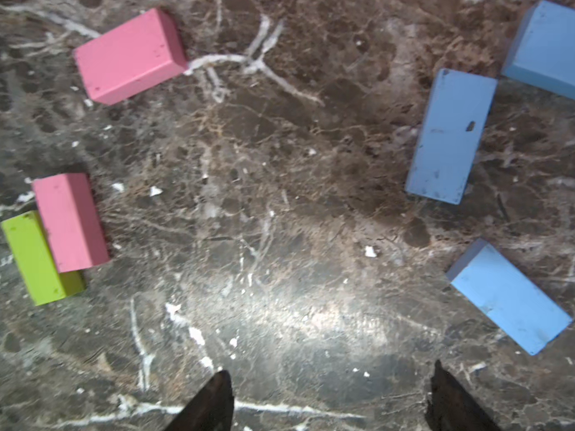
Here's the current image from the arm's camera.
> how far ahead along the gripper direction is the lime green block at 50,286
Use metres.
0.093 metres
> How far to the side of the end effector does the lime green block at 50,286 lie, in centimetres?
19.6 centimetres to the left
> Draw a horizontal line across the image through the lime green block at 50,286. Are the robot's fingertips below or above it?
below
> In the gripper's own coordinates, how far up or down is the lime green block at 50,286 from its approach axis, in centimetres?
3.7 centimetres down
